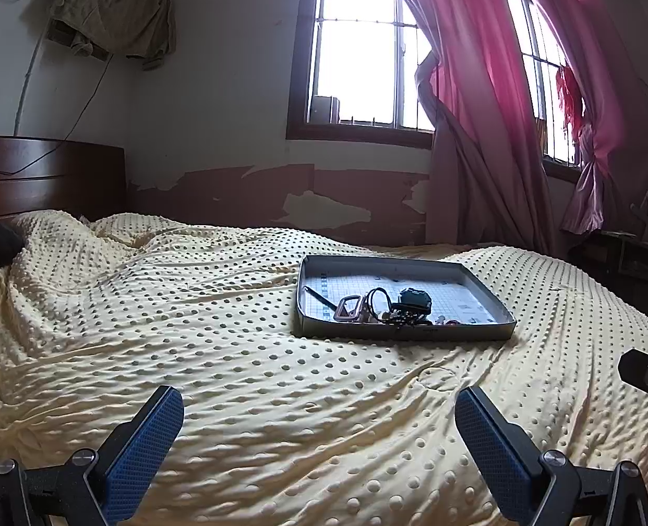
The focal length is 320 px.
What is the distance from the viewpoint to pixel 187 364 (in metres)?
0.291

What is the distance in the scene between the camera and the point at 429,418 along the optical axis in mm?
270

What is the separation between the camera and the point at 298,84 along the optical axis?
1305 millimetres

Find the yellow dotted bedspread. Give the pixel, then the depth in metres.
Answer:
(210, 362), 0.301 metres

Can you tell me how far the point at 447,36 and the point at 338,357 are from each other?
1.547 meters

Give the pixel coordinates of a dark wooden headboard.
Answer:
(27, 176)

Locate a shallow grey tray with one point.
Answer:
(497,305)

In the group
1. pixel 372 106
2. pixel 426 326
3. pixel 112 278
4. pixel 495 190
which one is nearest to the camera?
pixel 426 326

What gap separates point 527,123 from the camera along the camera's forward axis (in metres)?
1.072

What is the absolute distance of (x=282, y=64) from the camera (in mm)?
1293

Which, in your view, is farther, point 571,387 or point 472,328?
point 472,328

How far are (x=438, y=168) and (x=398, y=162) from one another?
0.177m

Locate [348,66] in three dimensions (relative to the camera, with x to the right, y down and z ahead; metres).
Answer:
(0.126, -0.983, 1.380)

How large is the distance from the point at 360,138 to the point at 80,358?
1.318 metres

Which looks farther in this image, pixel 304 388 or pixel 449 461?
pixel 304 388

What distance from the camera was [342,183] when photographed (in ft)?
4.494

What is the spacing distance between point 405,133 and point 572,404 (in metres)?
1.281

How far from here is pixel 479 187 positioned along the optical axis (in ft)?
4.132

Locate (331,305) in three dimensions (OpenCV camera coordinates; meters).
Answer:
(0.012, 0.070, 0.521)

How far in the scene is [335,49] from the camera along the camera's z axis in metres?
1.358
